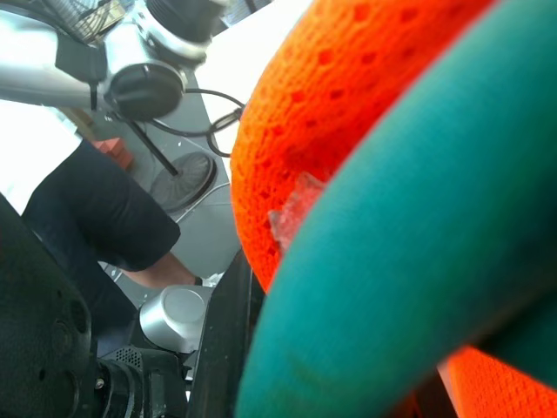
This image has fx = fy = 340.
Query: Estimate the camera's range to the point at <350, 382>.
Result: approx. 5.6 cm
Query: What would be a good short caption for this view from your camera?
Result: Close-up of teal and orange materials in a robotics workspace
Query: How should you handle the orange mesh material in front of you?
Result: Grip it gently and avoid snagging its holes on the gripper.
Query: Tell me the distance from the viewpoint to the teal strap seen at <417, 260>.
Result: approx. 5.2 cm
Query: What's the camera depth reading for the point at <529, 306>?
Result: approx. 5.7 cm
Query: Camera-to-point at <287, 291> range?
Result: approx. 6.1 cm
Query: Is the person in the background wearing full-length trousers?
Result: No, their lower leg is bare.
